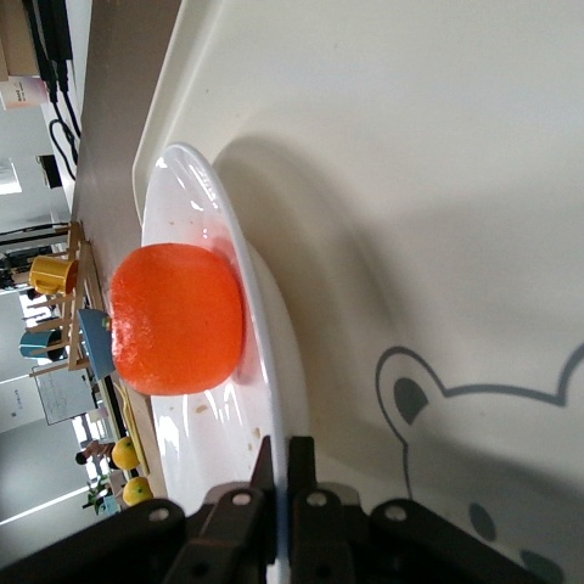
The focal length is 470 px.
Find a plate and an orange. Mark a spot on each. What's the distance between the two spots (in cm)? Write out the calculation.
Plate: pixel (211, 431), depth ≈ 28.6 cm
Orange: pixel (178, 307), depth ≈ 20.6 cm
Gap across the image ≈ 7.8 cm
Depth gap = 28.6 - 20.6 = 8.0 cm
Total distance = √(gap across the image² + depth gap²) = √(7.8² + 8.0²) = 11.2 cm
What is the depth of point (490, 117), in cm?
10.0
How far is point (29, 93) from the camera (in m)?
1.035
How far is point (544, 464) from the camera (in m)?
0.109
